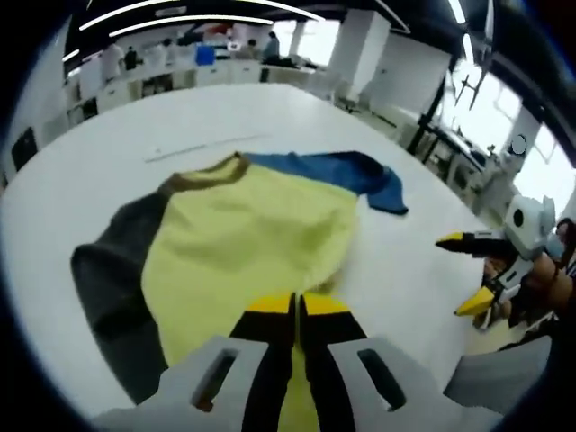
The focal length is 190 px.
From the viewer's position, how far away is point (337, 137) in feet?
1.604

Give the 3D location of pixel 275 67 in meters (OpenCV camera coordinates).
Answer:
(-0.250, -1.860, 1.946)

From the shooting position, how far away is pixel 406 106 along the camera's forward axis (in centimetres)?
333.0

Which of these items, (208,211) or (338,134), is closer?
(208,211)

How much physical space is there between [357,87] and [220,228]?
433.0 centimetres

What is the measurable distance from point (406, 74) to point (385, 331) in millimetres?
4908

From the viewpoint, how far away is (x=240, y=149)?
344 mm

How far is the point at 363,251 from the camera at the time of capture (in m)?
0.240

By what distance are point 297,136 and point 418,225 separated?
333 millimetres

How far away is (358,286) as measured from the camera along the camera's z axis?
20.3 cm

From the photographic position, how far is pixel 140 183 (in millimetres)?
233

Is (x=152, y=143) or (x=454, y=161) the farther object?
(x=454, y=161)

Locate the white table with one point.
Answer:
(108, 171)

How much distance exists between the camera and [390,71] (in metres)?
3.188

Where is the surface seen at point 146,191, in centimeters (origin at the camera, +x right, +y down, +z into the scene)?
(-22.7, -3.1, 22.5)

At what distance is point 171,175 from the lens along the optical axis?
0.249m

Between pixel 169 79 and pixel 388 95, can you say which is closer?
pixel 169 79

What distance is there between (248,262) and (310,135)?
369 mm
